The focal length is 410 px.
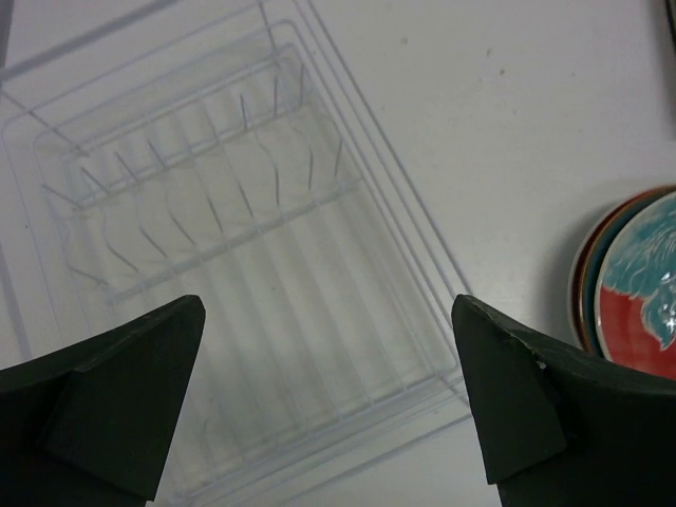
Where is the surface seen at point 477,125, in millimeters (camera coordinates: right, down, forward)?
(136, -133, 408)

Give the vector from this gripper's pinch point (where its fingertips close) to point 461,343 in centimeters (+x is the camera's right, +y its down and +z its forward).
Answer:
(4.7, 1.2, -0.9)

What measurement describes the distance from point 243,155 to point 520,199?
0.276 meters

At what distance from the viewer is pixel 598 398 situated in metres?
0.065

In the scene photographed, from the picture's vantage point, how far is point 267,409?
1.214 feet

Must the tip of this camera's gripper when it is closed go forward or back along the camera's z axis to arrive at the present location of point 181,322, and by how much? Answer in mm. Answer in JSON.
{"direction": "back", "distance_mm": 20}

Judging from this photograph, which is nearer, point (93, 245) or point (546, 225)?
point (546, 225)

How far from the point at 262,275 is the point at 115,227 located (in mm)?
164

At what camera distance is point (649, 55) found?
1.337 feet

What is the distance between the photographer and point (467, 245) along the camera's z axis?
38.5 cm

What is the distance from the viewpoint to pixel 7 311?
16.20 inches

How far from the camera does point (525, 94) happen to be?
0.410 m

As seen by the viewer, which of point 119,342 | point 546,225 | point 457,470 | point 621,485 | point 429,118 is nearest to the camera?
point 621,485

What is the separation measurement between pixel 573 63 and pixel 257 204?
1.145ft

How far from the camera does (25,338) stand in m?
0.404

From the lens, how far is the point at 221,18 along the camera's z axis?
1.501 ft

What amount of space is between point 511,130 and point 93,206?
1.421 ft

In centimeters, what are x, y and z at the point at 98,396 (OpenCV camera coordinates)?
(-5.1, 2.9, 8.6)

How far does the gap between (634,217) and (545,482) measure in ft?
1.059

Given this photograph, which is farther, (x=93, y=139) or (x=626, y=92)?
(x=93, y=139)

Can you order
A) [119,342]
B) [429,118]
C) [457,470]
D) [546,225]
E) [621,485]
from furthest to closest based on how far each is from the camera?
[429,118] → [546,225] → [457,470] → [119,342] → [621,485]

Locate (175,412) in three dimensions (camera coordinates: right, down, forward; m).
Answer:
(-0.051, 0.047, 0.126)

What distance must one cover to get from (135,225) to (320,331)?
0.218 m

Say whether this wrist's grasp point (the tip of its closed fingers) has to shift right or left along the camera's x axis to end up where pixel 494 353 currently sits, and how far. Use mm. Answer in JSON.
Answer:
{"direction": "right", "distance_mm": 46}

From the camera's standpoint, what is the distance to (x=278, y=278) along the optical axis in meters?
0.394

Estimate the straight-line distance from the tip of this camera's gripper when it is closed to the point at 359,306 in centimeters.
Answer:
23.5

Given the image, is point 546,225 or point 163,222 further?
point 163,222
